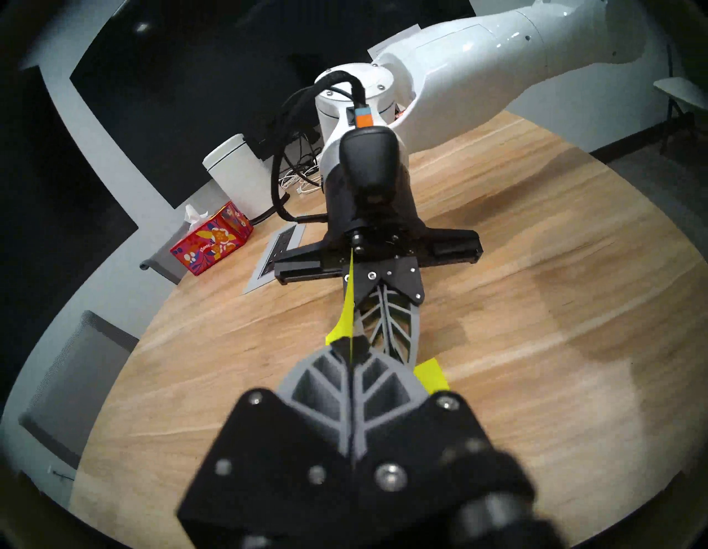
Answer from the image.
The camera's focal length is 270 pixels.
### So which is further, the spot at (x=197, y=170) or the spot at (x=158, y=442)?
spot at (x=197, y=170)

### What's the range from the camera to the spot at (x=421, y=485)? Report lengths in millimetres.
48

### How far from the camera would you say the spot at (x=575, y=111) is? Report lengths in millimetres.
1049

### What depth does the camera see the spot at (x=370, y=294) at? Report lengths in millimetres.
173

